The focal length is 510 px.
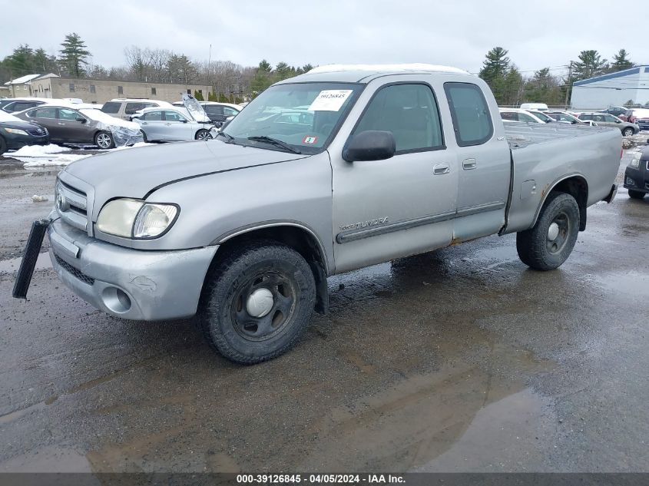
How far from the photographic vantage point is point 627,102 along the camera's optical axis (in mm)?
62469

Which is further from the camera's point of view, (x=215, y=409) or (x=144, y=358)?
(x=144, y=358)

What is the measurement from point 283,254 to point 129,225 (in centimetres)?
96

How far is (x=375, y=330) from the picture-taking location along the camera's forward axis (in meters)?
4.06

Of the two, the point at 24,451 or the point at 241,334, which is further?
the point at 241,334

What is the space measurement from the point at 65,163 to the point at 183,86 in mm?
67548

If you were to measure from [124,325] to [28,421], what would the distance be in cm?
124

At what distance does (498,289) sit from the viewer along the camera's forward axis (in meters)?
5.04

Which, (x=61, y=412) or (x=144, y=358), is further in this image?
(x=144, y=358)

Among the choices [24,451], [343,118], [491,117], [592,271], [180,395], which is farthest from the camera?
[592,271]

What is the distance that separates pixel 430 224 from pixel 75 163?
108 inches

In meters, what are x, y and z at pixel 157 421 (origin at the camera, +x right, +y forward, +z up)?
(-0.93, 2.85, -0.99)

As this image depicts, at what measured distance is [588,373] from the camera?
347 cm

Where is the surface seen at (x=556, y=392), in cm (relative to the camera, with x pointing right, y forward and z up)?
(146, 323, -94)

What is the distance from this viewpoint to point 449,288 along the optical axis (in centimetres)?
503

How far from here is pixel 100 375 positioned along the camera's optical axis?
129 inches

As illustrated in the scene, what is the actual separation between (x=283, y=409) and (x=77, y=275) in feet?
5.00

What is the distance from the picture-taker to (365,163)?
3641mm

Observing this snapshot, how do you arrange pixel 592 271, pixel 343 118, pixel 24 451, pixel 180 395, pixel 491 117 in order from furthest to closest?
pixel 592 271
pixel 491 117
pixel 343 118
pixel 180 395
pixel 24 451

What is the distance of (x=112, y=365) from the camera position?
11.2ft

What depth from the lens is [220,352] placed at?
3271 mm

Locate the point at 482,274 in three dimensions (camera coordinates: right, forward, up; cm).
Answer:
(168, 546, -33)

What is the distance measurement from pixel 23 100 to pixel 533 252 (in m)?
20.1
